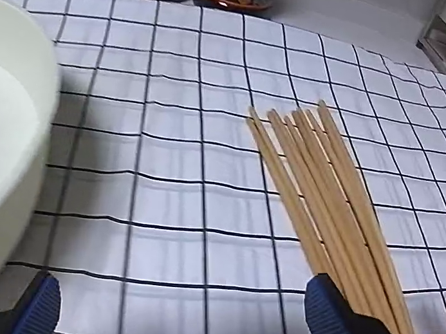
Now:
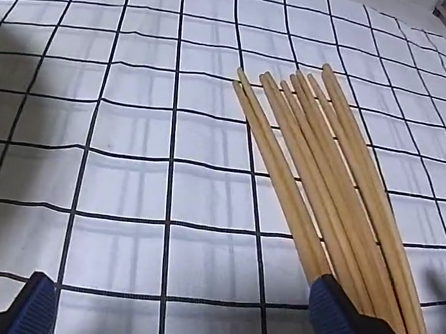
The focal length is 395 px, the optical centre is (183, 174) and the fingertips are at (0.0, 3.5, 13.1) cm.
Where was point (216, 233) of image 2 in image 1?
[241, 237]
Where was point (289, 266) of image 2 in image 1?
[298, 262]
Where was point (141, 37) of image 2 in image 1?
[169, 79]
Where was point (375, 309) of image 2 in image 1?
[370, 306]
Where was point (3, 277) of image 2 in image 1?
[78, 274]
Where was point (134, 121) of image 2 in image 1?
[170, 152]
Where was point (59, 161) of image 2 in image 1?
[114, 183]
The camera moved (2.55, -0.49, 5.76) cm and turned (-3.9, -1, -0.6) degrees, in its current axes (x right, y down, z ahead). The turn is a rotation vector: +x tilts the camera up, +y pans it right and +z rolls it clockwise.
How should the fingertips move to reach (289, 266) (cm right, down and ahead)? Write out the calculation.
Same point in image 1: (298, 262)
Lens distortion: small
Without the rotation = (298, 262) rotated by (3.9, 1, 0.6) degrees = (303, 236)
Parallax in y = 236 - 266 = -30 px
Pixels from centre = 236 - 174 = 62 px
Depth = (focal length * move down - pixels from centre * move ahead) / parallax = (395 * (-0.49) - 62 * 5.76) / (-30) = (-193.55 - 357.12) / (-30) = -550.67 / (-30) = 18.4 cm
Right of the camera ~ 5.1 cm
Down from the camera ~ 4.5 cm
From the fingertips = (right, down, depth) - fingertips = (5.1, 4.5, 18.4) - (0.0, 3.5, 13.1) = (5.1, 1.0, 5.3) cm
Is that point where the fingertips would close? no
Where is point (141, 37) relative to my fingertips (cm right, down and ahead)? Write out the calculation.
Same point in image 1: (169, 79)
Lens distortion: small
Without the rotation = (169, 79) rotated by (3.9, 1, 0.6) degrees = (177, 50)
Parallax in x = 177 - 141 = 36 px
Pixels from centre = 177 - 183 = -6 px
Depth = (focal length * move right - pixels from centre * move ahead) / parallax = (395 * 2.55 - (-6) * 5.76) / 36 = (1007.25 - (-34.56)) / 36 = 1041.81 / 36 = 28.9 cm
Right of the camera ~ -3.2 cm
Down from the camera ~ -10.5 cm
From the fingertips = (right, down, depth) - fingertips = (-3.2, -10.5, 28.9) - (0.0, 3.5, 13.1) = (-3.2, -14.0, 15.8) cm
Is that point where the fingertips would close? no
